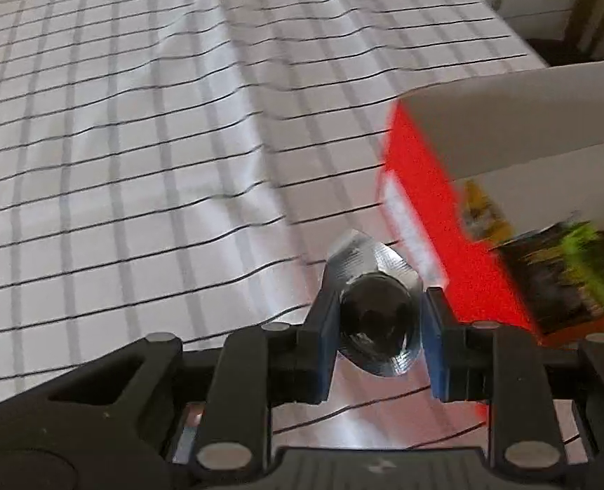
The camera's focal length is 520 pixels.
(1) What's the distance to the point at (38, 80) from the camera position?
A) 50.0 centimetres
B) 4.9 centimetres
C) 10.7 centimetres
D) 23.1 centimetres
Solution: A) 50.0 centimetres
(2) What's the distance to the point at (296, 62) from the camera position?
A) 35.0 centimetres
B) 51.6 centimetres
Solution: B) 51.6 centimetres
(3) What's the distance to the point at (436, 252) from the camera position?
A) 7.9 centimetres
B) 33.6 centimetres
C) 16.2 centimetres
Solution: B) 33.6 centimetres
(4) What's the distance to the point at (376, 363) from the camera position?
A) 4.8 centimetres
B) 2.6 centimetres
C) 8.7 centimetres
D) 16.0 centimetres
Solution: D) 16.0 centimetres
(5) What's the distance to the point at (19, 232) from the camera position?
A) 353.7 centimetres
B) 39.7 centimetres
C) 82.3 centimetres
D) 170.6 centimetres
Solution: B) 39.7 centimetres
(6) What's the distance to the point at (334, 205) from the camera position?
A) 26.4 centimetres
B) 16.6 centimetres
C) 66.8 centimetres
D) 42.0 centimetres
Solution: D) 42.0 centimetres
